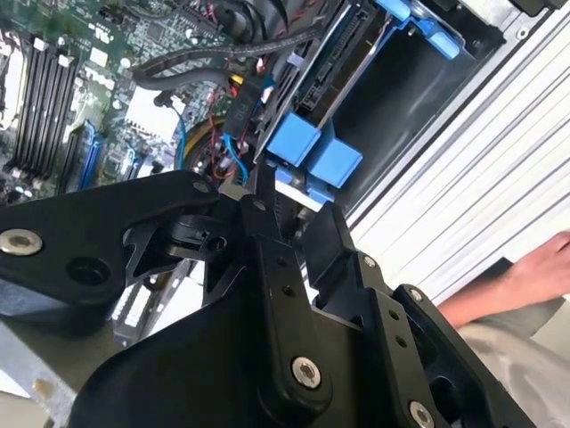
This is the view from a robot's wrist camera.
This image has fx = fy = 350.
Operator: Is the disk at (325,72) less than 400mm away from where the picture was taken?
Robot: yes
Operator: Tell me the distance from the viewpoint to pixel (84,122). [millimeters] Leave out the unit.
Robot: 341
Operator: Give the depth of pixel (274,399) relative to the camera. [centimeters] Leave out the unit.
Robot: 6.0
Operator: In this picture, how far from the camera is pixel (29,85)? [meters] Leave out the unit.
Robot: 0.321
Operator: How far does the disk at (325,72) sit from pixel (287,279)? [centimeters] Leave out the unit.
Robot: 13.7
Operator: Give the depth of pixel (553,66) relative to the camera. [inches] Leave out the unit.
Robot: 12.1
